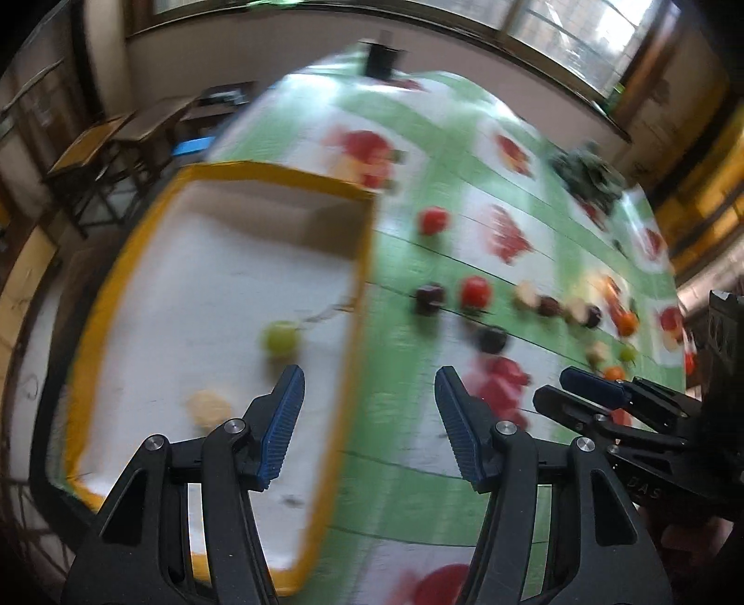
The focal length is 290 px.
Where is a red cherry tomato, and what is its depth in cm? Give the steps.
Pixel: (434, 220)
Endpoints: (433, 206), (433, 235)
Size in the image = 235 - 206 = 29 px
Physical size ≈ 2.8 cm
Distance from the camera = focal length · physical size / size in the image = 290 · 2.8 / 29 = 28.0 cm
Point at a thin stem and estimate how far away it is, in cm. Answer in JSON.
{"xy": [319, 316], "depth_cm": 21.6}
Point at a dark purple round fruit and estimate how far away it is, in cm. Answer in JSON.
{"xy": [429, 297], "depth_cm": 22.6}
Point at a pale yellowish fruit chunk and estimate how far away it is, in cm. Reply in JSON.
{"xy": [208, 409], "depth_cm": 15.6}
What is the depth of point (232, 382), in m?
0.182
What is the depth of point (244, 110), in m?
0.275
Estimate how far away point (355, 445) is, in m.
0.185
